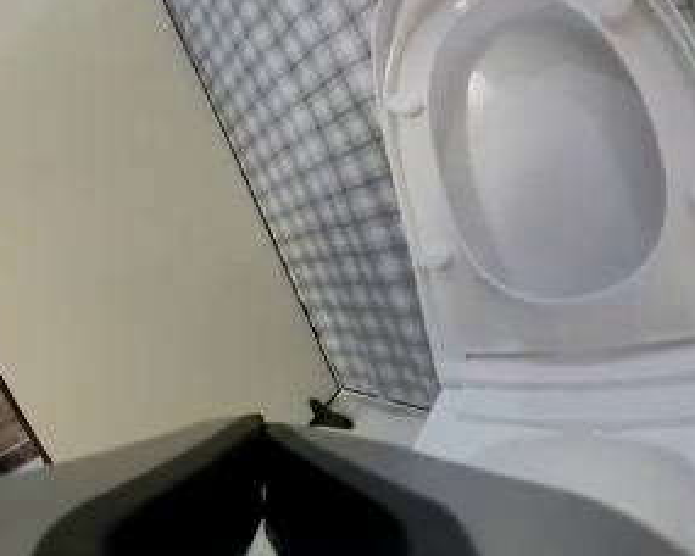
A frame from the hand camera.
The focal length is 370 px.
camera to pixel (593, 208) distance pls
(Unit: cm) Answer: 38.3
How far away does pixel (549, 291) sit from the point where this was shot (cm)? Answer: 43.3
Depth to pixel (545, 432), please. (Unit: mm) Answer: 379
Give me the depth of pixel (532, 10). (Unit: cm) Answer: 32.5
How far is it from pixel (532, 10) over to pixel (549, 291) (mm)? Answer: 306
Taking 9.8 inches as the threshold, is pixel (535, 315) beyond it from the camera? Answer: Yes
